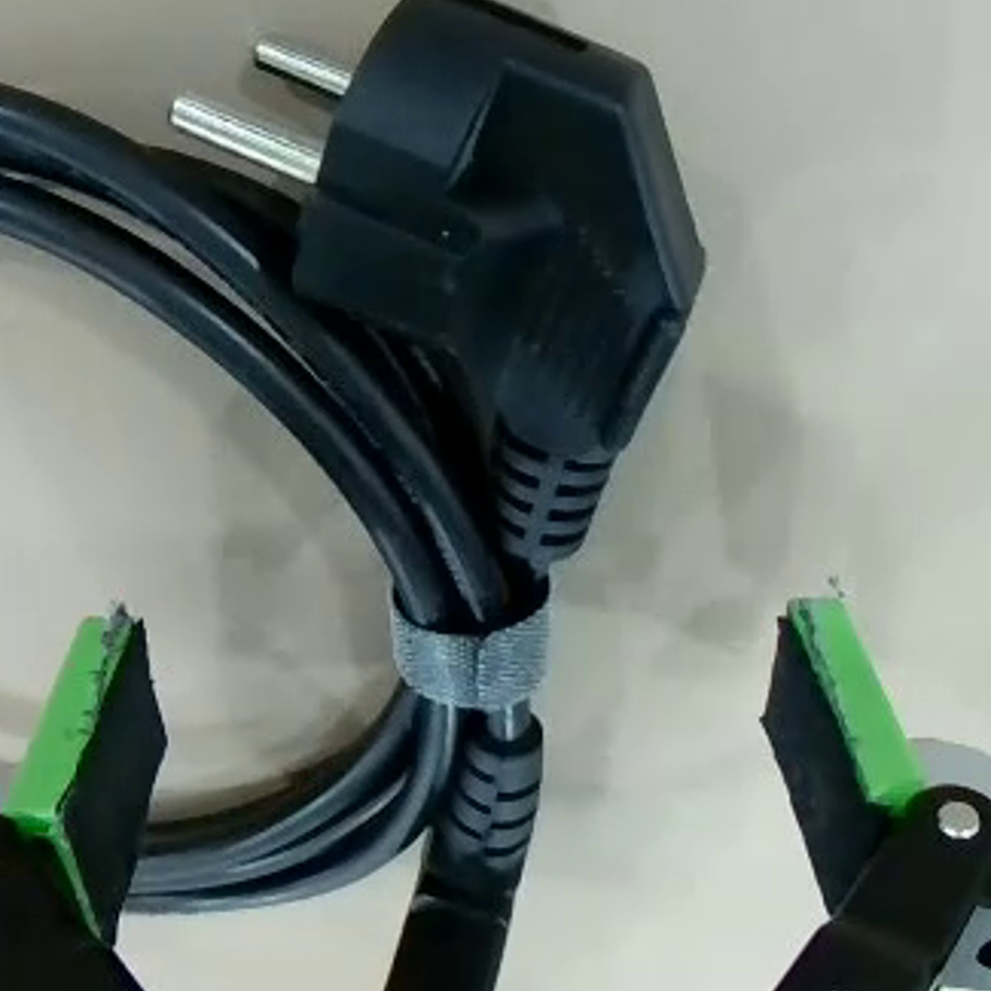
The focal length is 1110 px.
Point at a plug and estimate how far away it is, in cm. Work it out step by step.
Position in the image: (498, 211)
Edges: (376, 325), (655, 99)
Size in pixels = sqrt((655 - 376)^2 + (325 - 99)^2) = 359 px
Real size ≈ 3.4 cm
Distance from the camera = focal length * real size / size in pixels = 1110 * 3.4 / 359 = 10.5 cm
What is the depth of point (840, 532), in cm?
15.0
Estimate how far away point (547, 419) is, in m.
0.115
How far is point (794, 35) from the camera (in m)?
0.119
